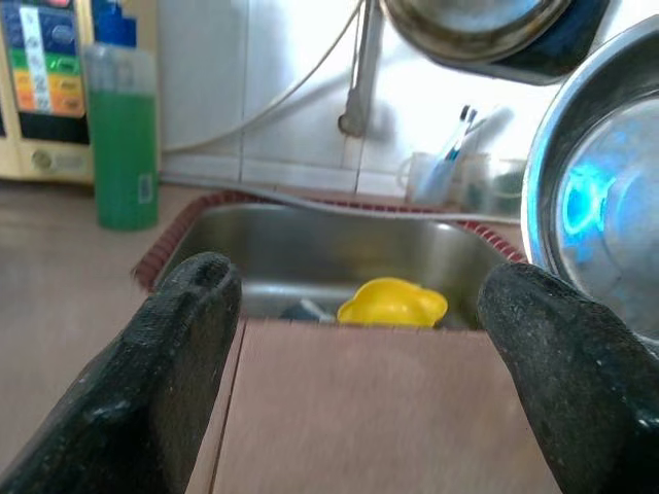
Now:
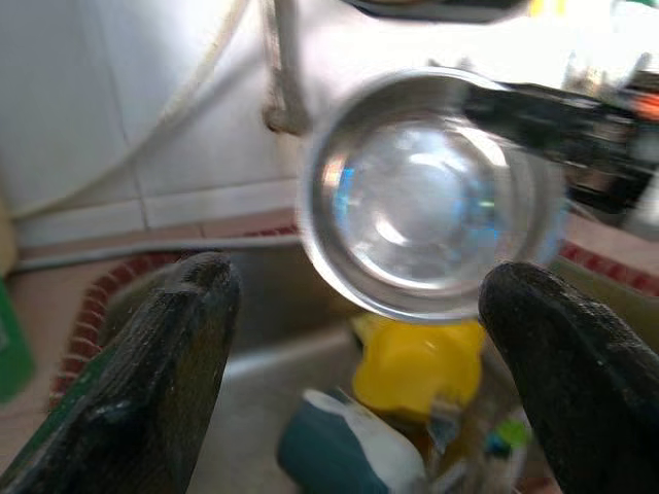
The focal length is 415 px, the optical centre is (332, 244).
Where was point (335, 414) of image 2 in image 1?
[315, 316]
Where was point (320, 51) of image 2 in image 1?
[390, 83]
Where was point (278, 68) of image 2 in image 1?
[352, 89]
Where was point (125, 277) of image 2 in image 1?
[217, 201]
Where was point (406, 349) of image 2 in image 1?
[388, 307]
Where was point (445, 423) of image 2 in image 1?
hidden
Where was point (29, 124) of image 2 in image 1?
[189, 94]
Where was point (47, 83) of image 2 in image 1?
[207, 72]
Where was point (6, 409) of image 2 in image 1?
[142, 233]
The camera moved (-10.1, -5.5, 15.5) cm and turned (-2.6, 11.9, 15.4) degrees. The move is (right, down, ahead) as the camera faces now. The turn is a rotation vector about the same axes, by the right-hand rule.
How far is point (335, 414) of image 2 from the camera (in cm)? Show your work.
Match in image 1: (315, 316)
Lens distortion: small
With the camera's turn undone = (315, 316) rotated by (2.6, -11.9, -15.4) degrees = (246, 312)
Disparity in y = 312 - 414 = -102 px
Pixels from centre = 312 - 244 = 68 px
Depth = (focal length * move down - pixels from centre * move ahead) / disparity = (415 * (-5.5) - 68 * 15.5) / (-102) = (-2282.5 - 1054) / (-102) = -3336.5 / (-102) = 32.7 cm
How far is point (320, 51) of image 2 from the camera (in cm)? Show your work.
Match in image 1: (390, 83)
Lens distortion: small
With the camera's turn undone = (390, 83) rotated by (2.6, -11.9, -15.4) degrees = (256, 62)
Disparity in x = 256 - 320 = -64 px
Pixels from centre = 256 - 332 = -76 px
Depth = (focal length * move right - pixels from centre * move ahead) / disparity = (415 * (-10.1) - (-76) * 15.5) / (-64) = (-4191.5 - (-1178)) / (-64) = -3013.5 / (-64) = 47.1 cm
